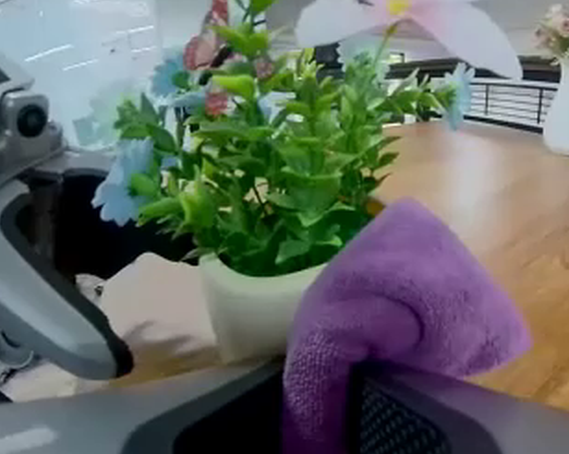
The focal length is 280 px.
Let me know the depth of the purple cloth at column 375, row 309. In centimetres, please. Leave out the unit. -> 9.2
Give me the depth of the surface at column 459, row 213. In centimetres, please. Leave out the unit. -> 27.4
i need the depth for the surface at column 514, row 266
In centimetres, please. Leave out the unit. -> 18.2
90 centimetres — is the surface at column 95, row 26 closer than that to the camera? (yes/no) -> no
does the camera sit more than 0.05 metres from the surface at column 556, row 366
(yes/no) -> yes
